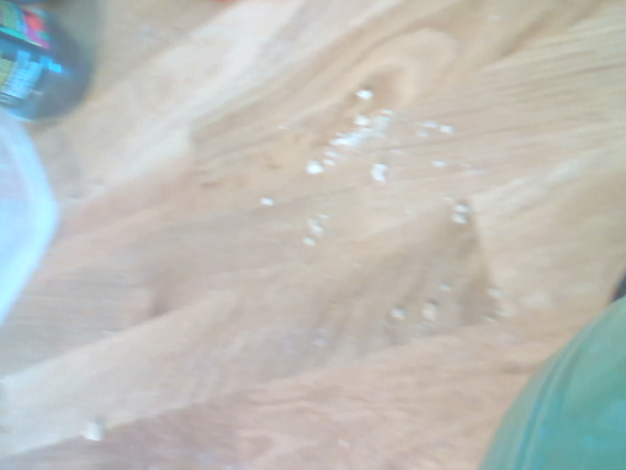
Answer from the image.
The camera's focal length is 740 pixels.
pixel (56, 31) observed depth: 469 mm
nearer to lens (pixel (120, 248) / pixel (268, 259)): Pixel (268, 259)
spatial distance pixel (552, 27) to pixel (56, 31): 310 mm
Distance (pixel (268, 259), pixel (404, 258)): 79 mm
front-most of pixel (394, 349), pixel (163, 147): Pixel (394, 349)
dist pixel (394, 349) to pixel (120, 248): 197 mm
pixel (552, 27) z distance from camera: 304 mm
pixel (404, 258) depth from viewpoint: 329 mm
